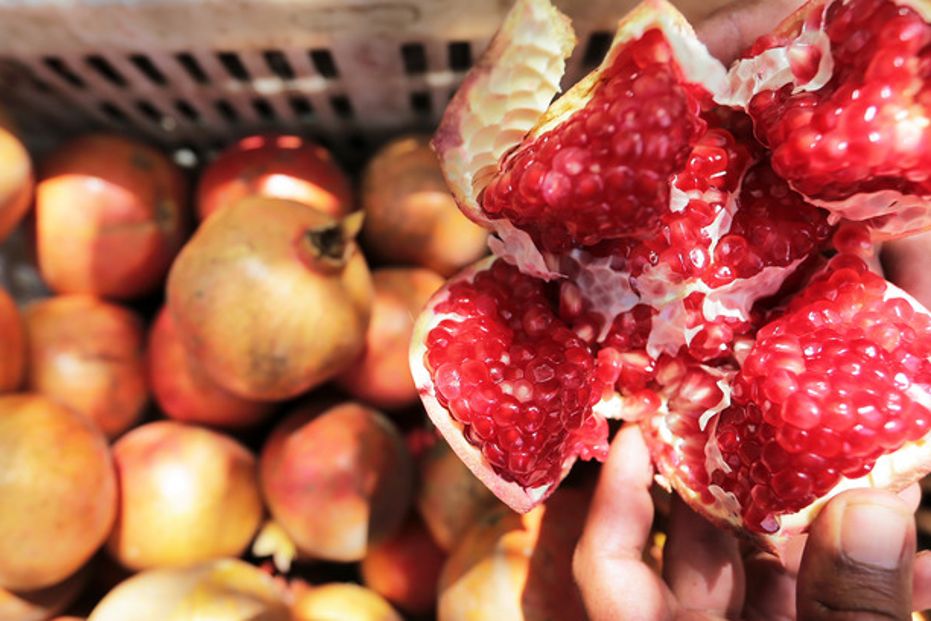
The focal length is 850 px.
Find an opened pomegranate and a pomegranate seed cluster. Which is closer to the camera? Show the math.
Opened pomegranate: at (709, 254), depth ≈ 18.9 cm
Pomegranate seed cluster: at (828, 394), depth ≈ 16.3 cm
Compare the depths: 16.3 < 18.9
Closer to the camera: pomegranate seed cluster
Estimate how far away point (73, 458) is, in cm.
23.8
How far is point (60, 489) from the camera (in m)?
0.231
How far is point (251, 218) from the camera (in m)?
0.235
